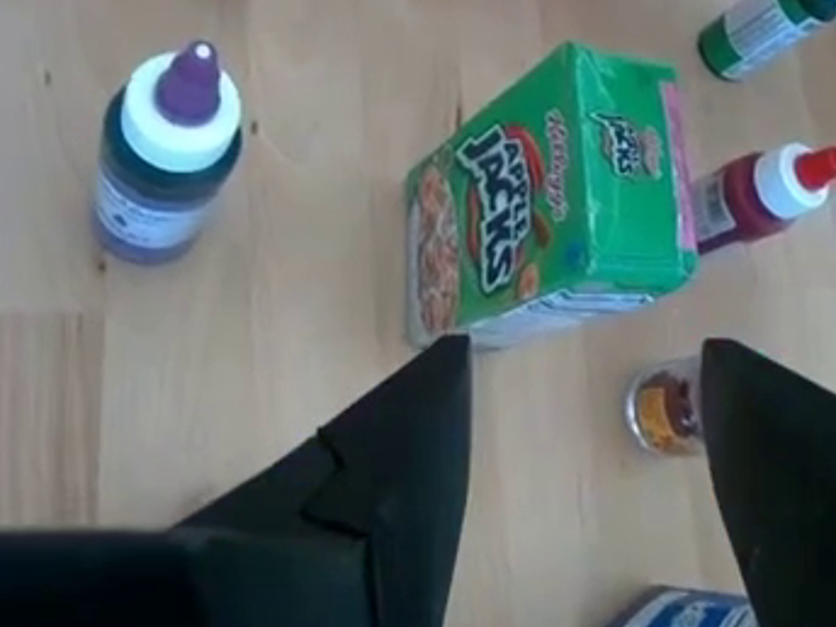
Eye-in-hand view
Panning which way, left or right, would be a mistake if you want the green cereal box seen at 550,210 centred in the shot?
left
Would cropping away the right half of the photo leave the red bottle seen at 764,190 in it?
no
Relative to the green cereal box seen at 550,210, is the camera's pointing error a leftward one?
yes
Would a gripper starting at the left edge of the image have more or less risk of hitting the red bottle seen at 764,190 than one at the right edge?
less
